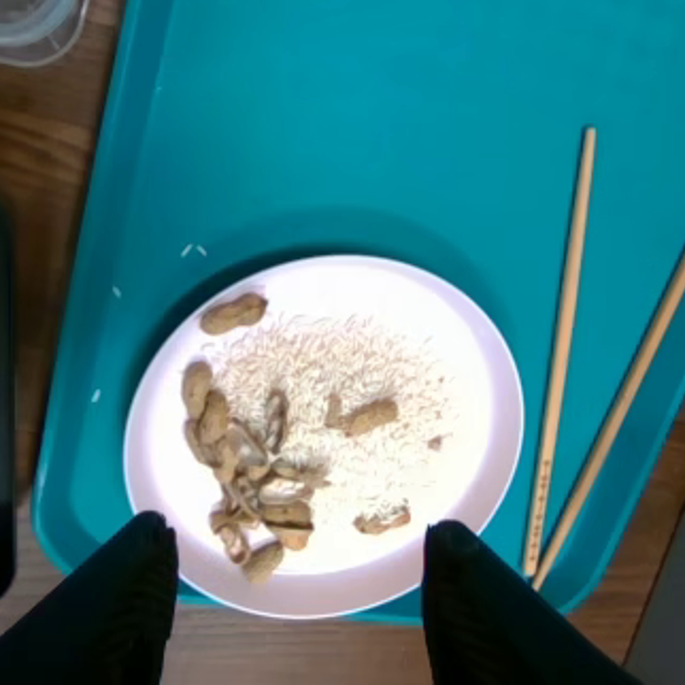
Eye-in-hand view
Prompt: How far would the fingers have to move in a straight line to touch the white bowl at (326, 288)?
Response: Around 0.218 m.

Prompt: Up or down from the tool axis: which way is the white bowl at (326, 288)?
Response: Down.

